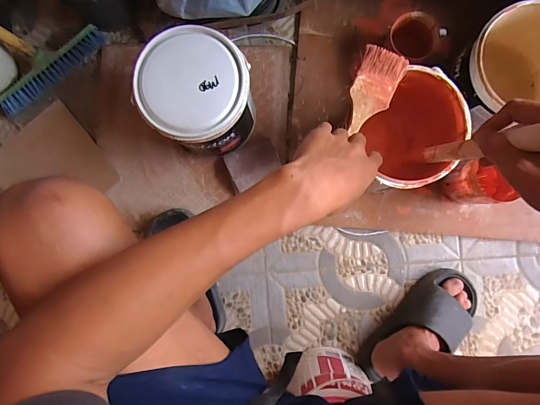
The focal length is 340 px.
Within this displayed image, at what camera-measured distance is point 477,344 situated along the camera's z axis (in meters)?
0.688

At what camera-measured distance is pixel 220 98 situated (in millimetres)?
524

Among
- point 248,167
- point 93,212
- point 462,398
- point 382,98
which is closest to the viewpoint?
point 93,212

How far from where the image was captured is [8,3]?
73.0cm

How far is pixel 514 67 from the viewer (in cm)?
65.6

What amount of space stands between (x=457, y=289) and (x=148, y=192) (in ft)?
2.102

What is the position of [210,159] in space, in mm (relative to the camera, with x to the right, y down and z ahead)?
(-124, -89, 713)

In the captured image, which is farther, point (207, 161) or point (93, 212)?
point (207, 161)

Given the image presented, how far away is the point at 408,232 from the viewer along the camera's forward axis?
69.8cm

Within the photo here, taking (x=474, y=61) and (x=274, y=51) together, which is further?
(x=274, y=51)

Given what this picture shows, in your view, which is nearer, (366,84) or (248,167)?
(366,84)

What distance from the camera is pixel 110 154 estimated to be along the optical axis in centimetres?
72.1

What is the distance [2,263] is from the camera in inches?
10.25

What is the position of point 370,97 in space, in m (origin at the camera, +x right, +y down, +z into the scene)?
(0.147, -0.154, 0.502)

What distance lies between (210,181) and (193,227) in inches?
17.81

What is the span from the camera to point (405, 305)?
697mm

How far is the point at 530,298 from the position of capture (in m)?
0.688

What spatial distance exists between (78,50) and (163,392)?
2.227 ft

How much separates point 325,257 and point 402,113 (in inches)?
12.47

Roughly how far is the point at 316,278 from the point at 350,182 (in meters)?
0.431

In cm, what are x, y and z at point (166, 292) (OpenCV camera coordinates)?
(-7.5, 6.5, 24.7)

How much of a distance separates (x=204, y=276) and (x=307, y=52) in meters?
0.593

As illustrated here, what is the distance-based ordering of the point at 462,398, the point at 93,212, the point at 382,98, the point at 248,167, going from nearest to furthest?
the point at 93,212, the point at 462,398, the point at 382,98, the point at 248,167
